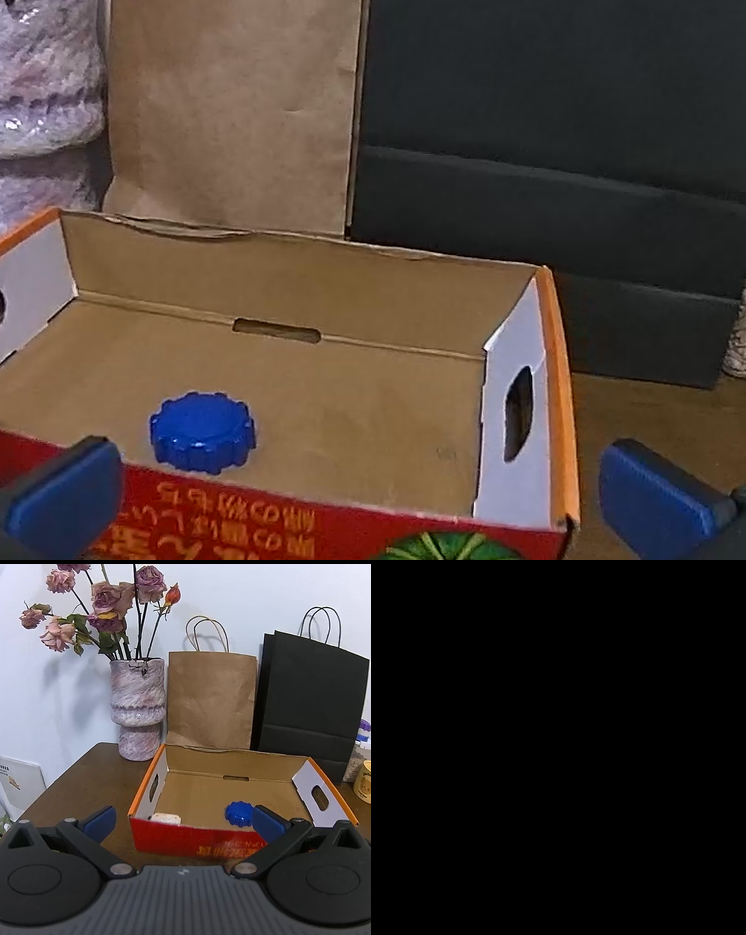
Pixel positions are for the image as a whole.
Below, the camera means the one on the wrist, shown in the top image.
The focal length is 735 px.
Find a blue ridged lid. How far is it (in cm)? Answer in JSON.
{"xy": [202, 430], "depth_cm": 35.3}
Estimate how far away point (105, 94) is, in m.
0.56
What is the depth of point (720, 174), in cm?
40.0
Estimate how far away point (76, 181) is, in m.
0.56
